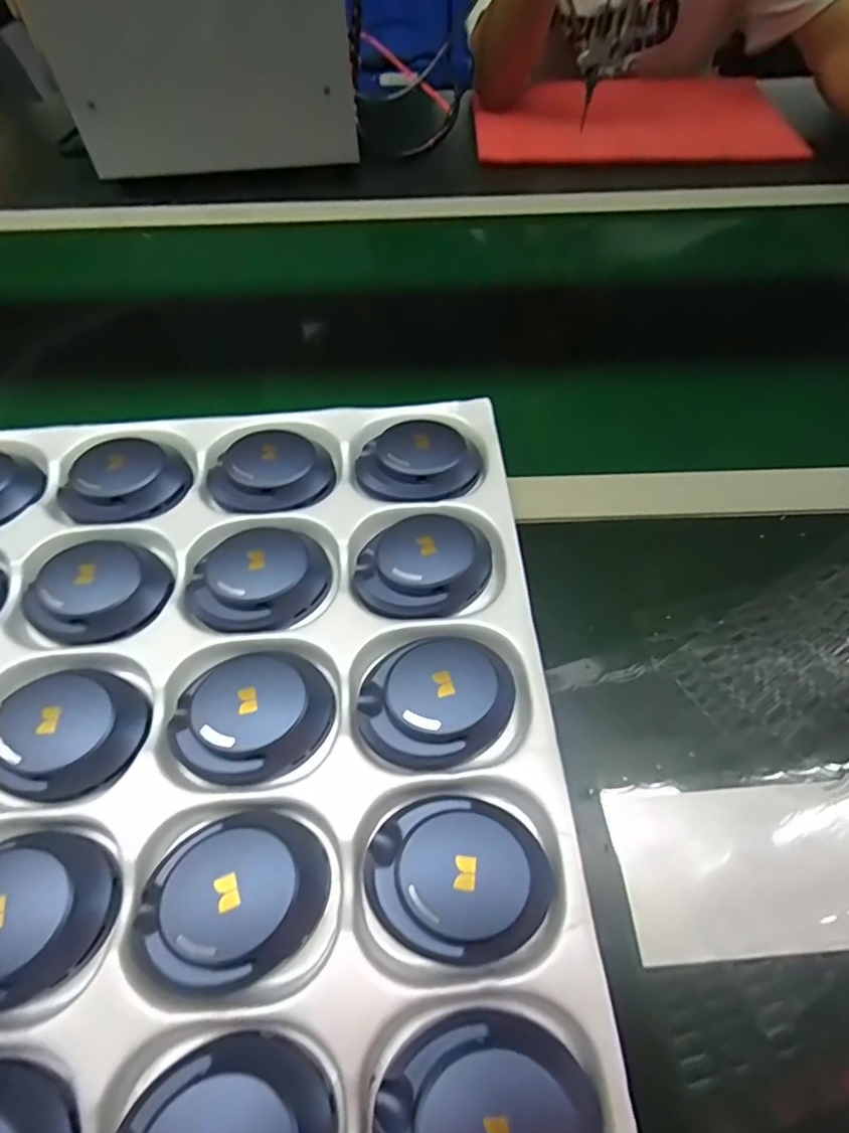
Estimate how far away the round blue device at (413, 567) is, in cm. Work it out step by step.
Edges: (355, 567), (492, 567)
True size ~ 9.1 cm
Apparent size = 492 - 355 = 137 px
Focal length ~ 570 px
Distance from the camera = focal length * true size / apparent size = 570 * 9.1 / 137 = 37.9 cm
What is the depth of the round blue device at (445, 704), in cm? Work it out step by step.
Edges: (356, 703), (514, 703)
True size ~ 9.3 cm
Apparent size = 514 - 356 = 158 px
Distance from the camera = focal length * true size / apparent size = 570 * 9.3 / 158 = 33.6 cm
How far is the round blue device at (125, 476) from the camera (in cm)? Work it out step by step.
Edges: (57, 497), (192, 474)
True size ~ 10.2 cm
Apparent size = sqrt((192 - 57)**2 + (497 - 474)**2) = 137 px
Distance from the camera = focal length * true size / apparent size = 570 * 10.2 / 137 = 42.4 cm
